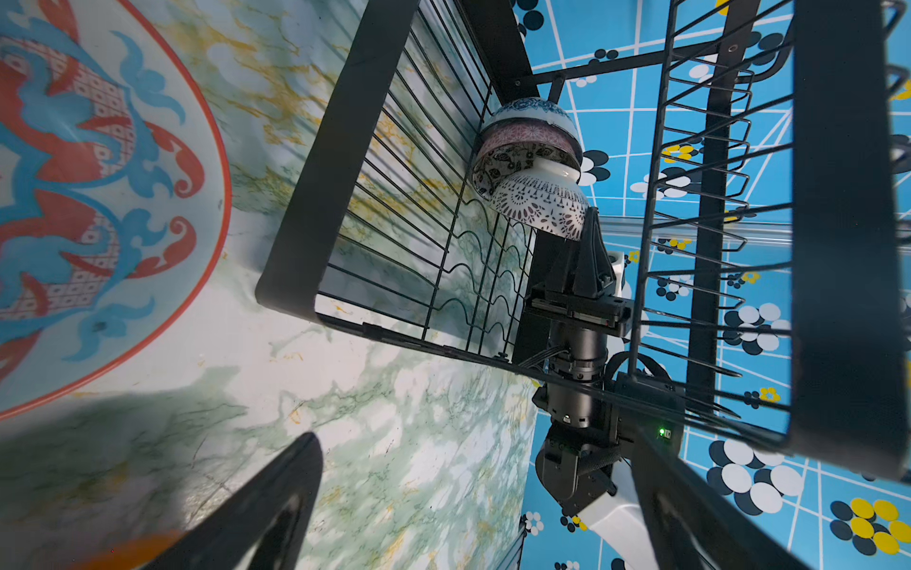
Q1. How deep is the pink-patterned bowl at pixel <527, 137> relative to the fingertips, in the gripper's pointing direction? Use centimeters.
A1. Approx. 26.7 cm

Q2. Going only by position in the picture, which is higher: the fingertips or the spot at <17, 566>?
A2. The fingertips

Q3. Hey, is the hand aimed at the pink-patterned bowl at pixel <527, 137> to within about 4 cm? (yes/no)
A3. No

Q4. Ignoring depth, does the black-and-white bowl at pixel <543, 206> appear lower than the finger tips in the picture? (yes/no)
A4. No

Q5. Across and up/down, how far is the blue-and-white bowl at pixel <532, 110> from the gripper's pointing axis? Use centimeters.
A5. 6.2 cm right and 7.6 cm up

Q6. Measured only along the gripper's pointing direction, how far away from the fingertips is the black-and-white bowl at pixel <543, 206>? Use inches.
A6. Approx. 9.2 in

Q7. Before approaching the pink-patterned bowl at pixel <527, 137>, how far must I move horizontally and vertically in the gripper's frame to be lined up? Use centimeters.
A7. 5.5 cm right and 5.4 cm up

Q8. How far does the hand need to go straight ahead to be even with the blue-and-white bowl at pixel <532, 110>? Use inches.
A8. Approx. 11.4 in

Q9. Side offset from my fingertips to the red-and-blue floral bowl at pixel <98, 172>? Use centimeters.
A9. 14.3 cm left

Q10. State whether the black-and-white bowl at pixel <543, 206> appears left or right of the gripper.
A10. Right

